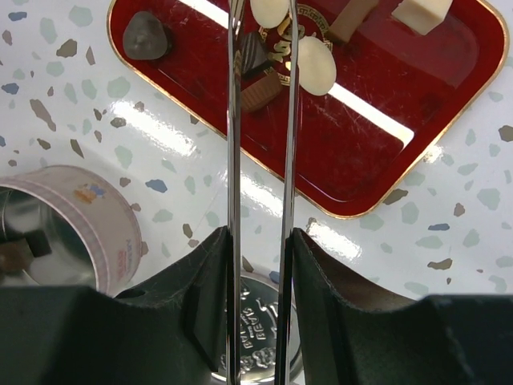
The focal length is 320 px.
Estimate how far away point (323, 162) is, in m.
0.249
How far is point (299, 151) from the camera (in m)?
0.248
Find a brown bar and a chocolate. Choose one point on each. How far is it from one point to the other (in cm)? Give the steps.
Brown bar: at (262, 91), depth ≈ 21.9 cm
Chocolate: at (147, 38), depth ≈ 21.7 cm
Offset in the image plane ≈ 8.9 cm
Depth offset = 21.9 − 21.7 = 0.2 cm
Straight-line distance = √(offset in the image plane² + depth offset²) = √(8.9² + 0.2²) = 8.9 cm
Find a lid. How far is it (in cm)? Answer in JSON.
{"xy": [259, 292], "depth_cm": 28.8}
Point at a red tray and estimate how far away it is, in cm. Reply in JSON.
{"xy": [405, 84], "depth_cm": 22.7}
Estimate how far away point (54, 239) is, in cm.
30.3
